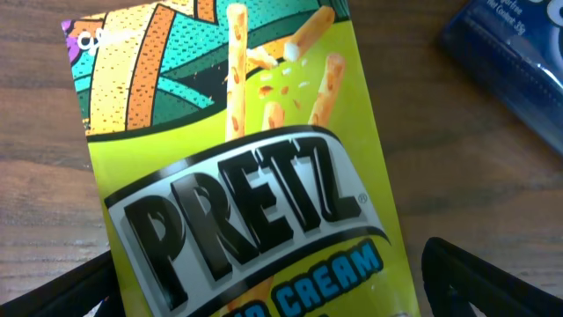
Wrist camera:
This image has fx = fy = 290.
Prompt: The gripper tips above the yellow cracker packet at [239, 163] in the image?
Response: No

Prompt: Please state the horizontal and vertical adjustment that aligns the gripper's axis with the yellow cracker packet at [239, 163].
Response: Left 1.0 cm and up 3.9 cm

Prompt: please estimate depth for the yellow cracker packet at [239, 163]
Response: 7.3 cm

